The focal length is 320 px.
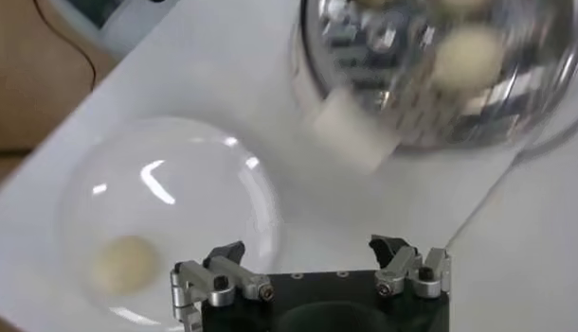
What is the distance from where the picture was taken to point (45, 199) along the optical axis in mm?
455

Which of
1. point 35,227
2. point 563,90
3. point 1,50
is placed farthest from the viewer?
point 1,50

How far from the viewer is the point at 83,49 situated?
113.8cm

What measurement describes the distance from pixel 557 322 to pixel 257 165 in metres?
0.631

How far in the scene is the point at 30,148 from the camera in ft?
3.724

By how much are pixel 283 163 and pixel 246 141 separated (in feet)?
0.223

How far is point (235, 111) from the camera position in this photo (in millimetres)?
493

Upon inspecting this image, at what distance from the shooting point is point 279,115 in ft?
1.650

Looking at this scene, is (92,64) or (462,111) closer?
(462,111)

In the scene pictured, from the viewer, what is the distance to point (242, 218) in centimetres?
49.0

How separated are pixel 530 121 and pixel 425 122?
0.104 meters

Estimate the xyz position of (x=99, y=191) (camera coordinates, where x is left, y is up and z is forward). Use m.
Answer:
(0.276, -0.037, 0.460)

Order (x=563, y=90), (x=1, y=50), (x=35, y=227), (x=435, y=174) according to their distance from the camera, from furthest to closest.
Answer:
(x=1, y=50) > (x=435, y=174) > (x=35, y=227) > (x=563, y=90)

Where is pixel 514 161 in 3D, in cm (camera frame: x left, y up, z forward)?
(-40.3, 0.8, 55.0)

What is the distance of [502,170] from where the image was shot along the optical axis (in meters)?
0.549

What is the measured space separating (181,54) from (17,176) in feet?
0.954

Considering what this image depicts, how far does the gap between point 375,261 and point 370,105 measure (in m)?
0.291

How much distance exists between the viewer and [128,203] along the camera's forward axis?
18.44 inches

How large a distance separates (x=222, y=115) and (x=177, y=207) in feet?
0.513

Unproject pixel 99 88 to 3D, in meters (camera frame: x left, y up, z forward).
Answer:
(0.277, 0.113, 0.462)

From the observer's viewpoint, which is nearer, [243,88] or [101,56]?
[243,88]

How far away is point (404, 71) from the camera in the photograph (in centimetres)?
37.2
